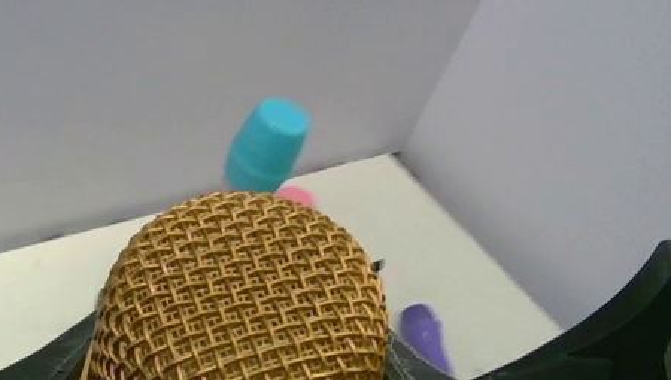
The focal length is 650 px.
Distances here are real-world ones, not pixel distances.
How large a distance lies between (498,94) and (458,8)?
0.464ft

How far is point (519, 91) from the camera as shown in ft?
3.211

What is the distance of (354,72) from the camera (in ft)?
3.009

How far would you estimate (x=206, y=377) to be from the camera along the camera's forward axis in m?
0.085

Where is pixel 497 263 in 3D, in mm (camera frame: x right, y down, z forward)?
(256, 119, 1060)

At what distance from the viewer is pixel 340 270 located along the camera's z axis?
0.312ft

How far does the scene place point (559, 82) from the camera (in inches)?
36.68

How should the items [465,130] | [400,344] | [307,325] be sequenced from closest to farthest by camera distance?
[307,325] → [400,344] → [465,130]

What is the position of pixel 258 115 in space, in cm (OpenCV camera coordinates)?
(-4.9, -4.6, 40.6)

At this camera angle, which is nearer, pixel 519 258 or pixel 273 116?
pixel 273 116

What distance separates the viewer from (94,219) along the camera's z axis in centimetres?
78.8

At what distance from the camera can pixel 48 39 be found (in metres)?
0.580

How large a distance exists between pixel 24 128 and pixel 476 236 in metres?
0.721

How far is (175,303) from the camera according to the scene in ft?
0.292

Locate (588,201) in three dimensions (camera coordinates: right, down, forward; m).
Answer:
(0.346, 0.019, 0.934)

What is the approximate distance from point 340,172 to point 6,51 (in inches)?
22.64

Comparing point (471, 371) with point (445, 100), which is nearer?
point (471, 371)

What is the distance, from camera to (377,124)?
105.0 cm

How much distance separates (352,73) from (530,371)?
0.679m

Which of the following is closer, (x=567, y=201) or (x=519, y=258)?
(x=567, y=201)

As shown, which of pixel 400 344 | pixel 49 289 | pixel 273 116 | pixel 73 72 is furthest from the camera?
pixel 49 289

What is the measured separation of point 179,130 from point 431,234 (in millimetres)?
428

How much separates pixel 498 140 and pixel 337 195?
0.847ft
